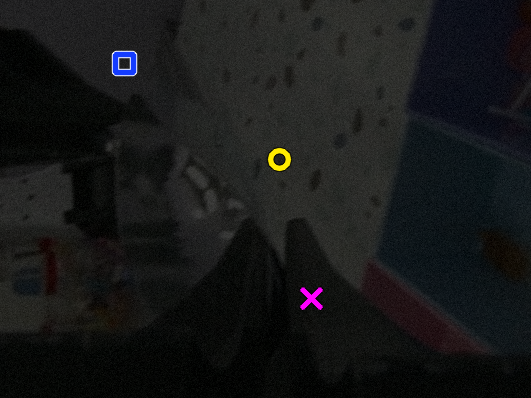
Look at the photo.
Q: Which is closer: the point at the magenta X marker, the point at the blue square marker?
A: point at the magenta X marker
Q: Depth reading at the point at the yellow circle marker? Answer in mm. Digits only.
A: 522
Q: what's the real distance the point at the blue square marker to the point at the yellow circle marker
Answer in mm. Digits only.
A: 386
